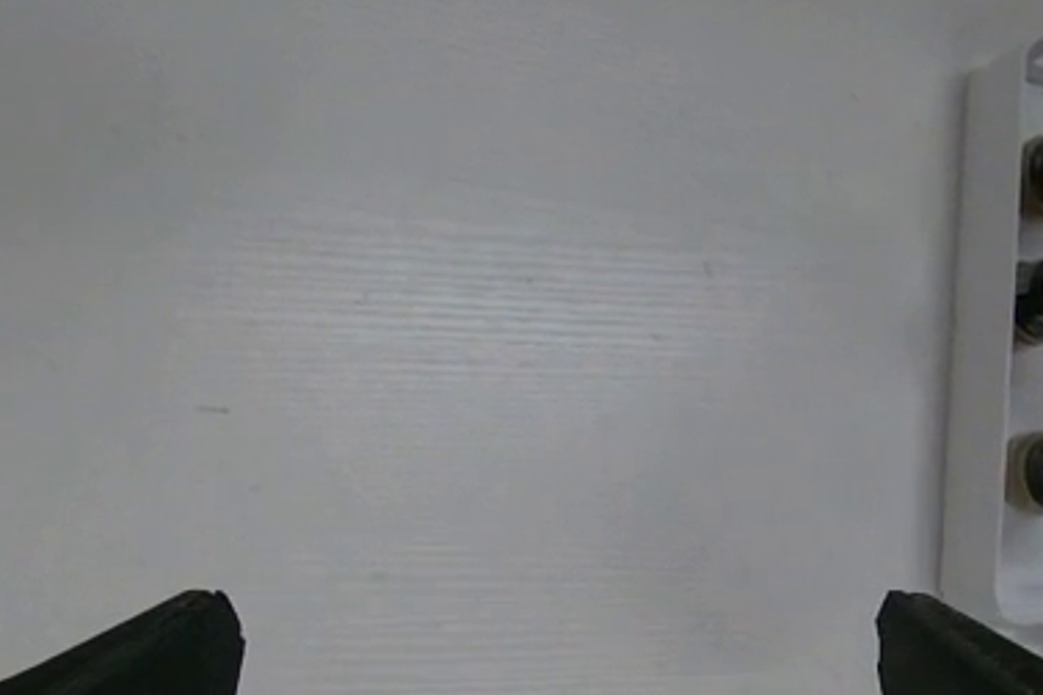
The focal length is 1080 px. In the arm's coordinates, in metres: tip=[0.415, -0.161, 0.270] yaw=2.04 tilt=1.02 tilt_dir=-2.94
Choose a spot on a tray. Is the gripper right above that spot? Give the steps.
Tray: pixel (983, 370)
Where the gripper would land: (306, 590)
Offset right in the picture ≈ 0.286 m
Offset up in the picture ≈ 0.094 m
Picture right, in the arm's axes = (cos(yaw), sin(yaw)) = (cos(2.04), sin(2.04)) = (-0.452, 0.892)
Picture up, in the arm's axes = (-sin(yaw), cos(yaw)) = (-0.892, -0.452)
Move = offset right × picture right + offset up × picture up = 0.286 × (-0.452, 0.892) + 0.094 × (-0.892, -0.452) = (-0.213, 0.213) m
Target = tip + move = (0.415, -0.161) + (-0.213, 0.213) = (0.202, 0.052) m
Distance to move = √((-0.213)² + 0.213²) = 0.301 m
Lined up (within 0.02 m)? 0.301 ≥ 0.02, so no
